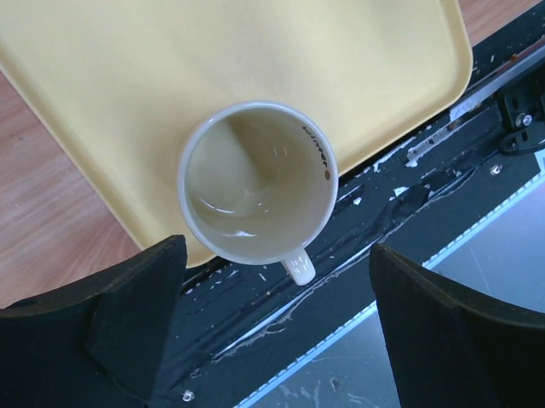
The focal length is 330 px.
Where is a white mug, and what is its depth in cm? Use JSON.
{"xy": [258, 176], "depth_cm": 25.1}
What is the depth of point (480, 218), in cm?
33.5
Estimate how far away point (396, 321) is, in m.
0.114
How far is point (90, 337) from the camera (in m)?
0.076
